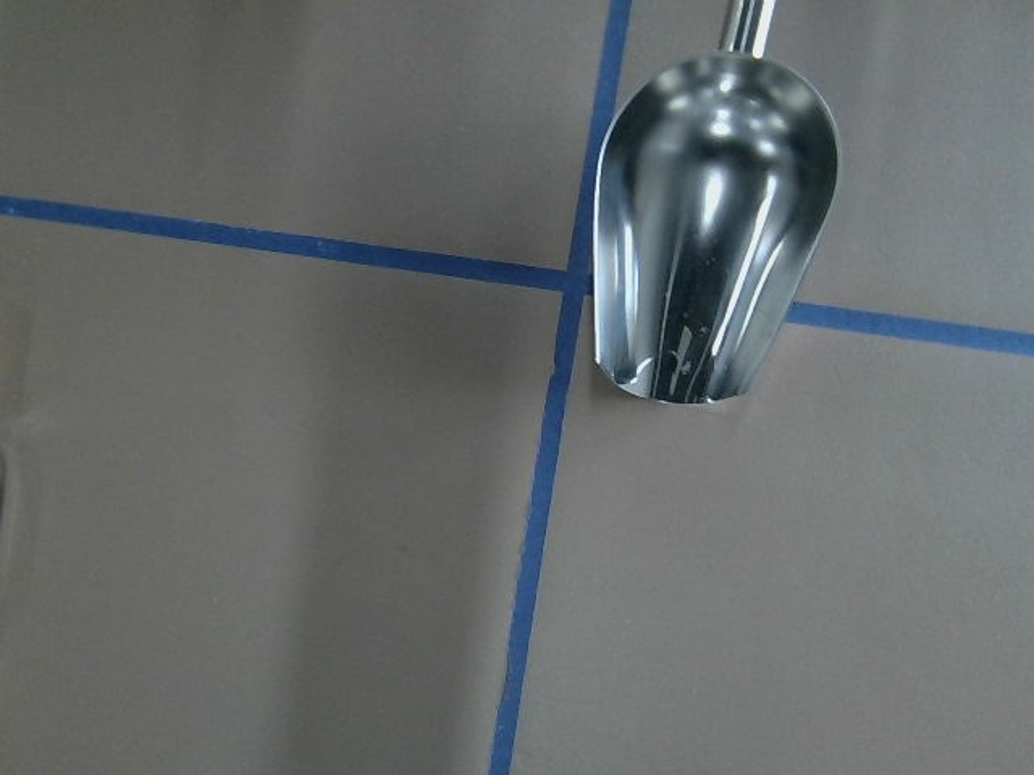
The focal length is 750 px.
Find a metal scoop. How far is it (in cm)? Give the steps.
Position in the image: (716, 178)
Edge pixels: (599, 161), (816, 236)
Size in pixels = √((816 − 599)² + (236 − 161)²) = 230 px
Actual size ≈ 9.6 cm
Distance from the camera = focal length × actual size / size in pixels = 750 × 9.6 / 230 = 31.3 cm
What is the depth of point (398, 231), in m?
0.36
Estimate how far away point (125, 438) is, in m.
0.37
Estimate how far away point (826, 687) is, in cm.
34.5
